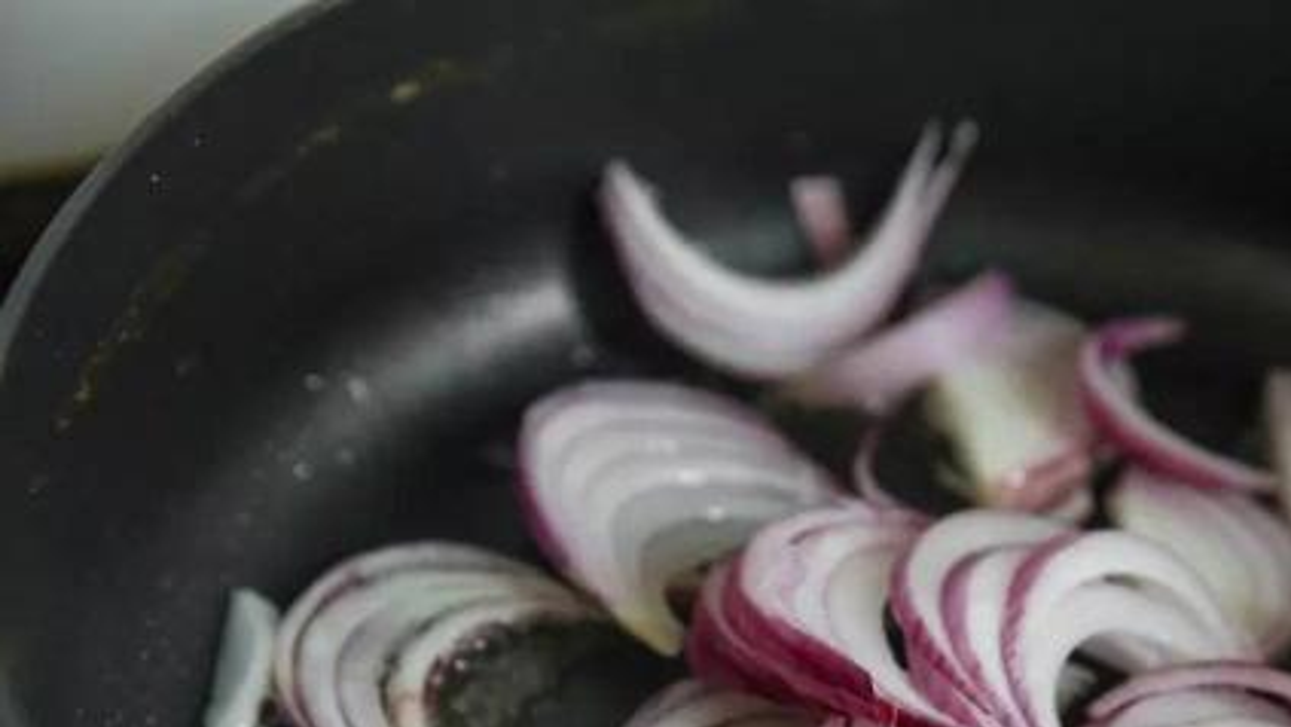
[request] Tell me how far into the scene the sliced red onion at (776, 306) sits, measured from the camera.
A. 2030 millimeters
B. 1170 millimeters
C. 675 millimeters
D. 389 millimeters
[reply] C. 675 millimeters
